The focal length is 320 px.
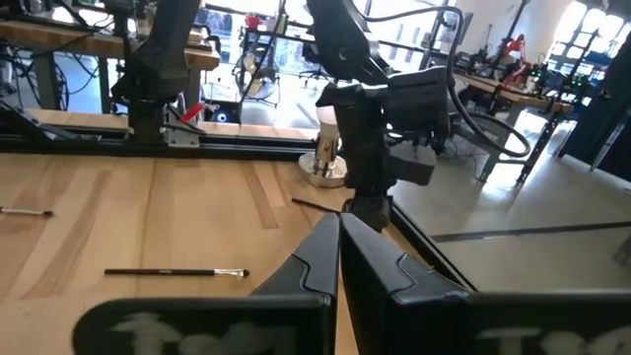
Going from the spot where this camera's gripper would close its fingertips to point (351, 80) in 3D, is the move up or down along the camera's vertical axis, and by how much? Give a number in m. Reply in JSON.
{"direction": "up", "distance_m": 0.127}

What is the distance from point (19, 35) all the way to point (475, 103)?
3.461m

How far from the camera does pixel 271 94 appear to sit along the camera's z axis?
12.759 ft

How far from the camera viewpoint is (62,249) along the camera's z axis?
32.8 centimetres

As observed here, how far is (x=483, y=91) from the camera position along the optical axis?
10.441 feet

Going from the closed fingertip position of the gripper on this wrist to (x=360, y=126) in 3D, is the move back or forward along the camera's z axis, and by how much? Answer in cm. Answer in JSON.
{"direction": "forward", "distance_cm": 27.2}

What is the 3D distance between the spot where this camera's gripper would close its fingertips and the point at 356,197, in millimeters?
303

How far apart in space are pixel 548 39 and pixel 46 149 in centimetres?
446.3

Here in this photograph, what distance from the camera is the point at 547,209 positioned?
278.6 centimetres

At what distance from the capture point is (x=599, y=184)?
12.201ft

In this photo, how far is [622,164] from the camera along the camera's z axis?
368.2 cm

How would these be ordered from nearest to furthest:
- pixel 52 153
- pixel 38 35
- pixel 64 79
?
1. pixel 52 153
2. pixel 38 35
3. pixel 64 79

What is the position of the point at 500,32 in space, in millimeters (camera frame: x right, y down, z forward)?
(2022, -1549, 3448)

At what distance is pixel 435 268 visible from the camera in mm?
423

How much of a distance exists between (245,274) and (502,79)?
11.492 ft

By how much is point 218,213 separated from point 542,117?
3851 millimetres

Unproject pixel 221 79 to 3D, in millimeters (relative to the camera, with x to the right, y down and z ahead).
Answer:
(-1015, -1051, 3524)

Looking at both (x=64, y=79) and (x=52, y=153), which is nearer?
(x=52, y=153)

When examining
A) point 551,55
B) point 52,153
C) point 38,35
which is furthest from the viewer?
point 551,55

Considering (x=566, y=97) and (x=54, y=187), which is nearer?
(x=54, y=187)

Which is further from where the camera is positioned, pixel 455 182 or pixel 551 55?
pixel 551 55

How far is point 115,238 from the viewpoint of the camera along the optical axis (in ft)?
1.176

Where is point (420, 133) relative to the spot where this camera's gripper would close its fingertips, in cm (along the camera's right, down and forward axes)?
(11.0, -6.5, 25.4)

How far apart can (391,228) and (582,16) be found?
439.6cm

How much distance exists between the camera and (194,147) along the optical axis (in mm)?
553

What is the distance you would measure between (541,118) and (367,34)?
3.941 metres

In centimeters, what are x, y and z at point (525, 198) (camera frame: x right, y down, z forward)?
(192.5, 21.5, 290.6)
